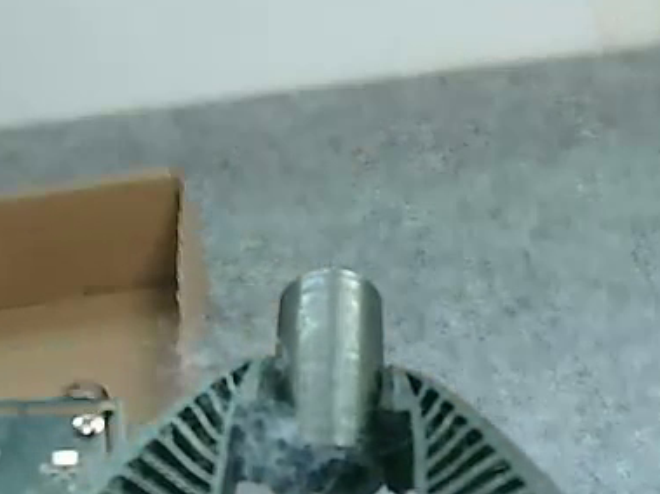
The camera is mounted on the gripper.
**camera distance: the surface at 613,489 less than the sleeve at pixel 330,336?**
nope

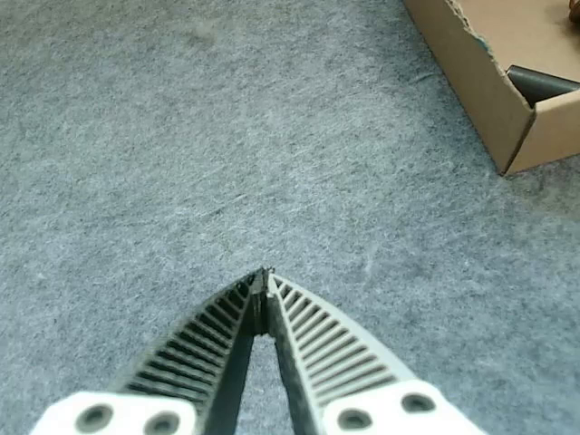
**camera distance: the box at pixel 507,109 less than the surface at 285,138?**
yep

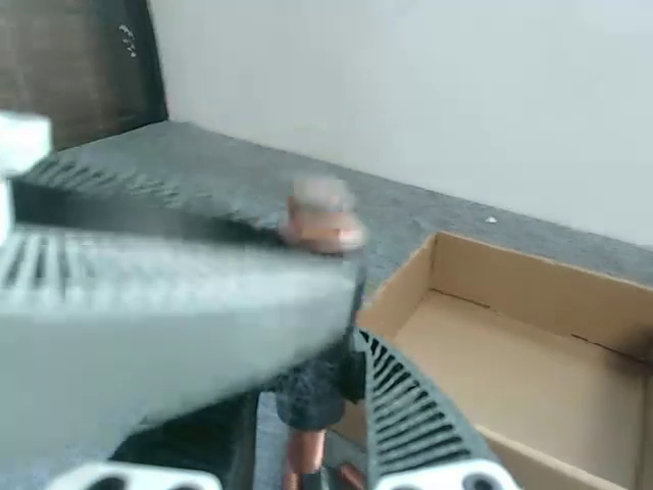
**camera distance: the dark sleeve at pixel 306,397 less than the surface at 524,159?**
yep

